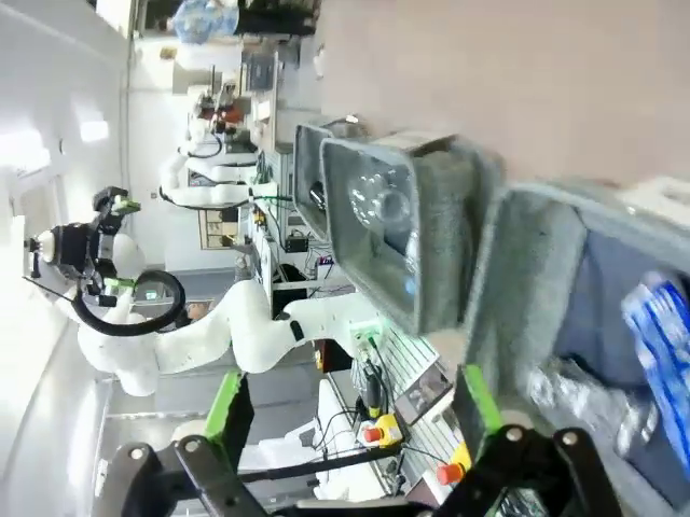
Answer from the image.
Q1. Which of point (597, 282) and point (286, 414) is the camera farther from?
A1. Point (286, 414)

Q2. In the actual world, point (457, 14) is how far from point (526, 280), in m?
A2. About 0.348 m

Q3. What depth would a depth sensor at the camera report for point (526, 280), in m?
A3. About 0.337 m

